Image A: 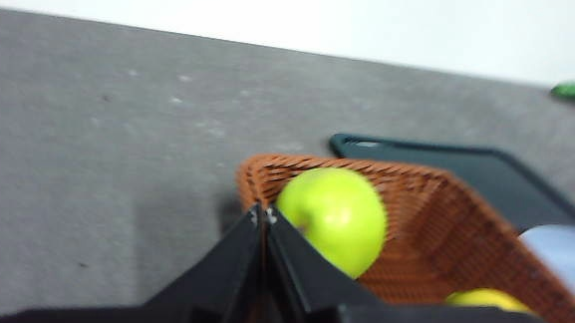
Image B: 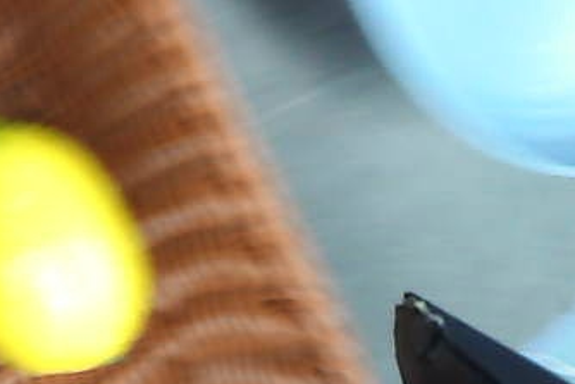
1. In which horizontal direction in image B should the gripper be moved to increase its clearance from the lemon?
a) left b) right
b
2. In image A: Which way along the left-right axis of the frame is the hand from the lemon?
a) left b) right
a
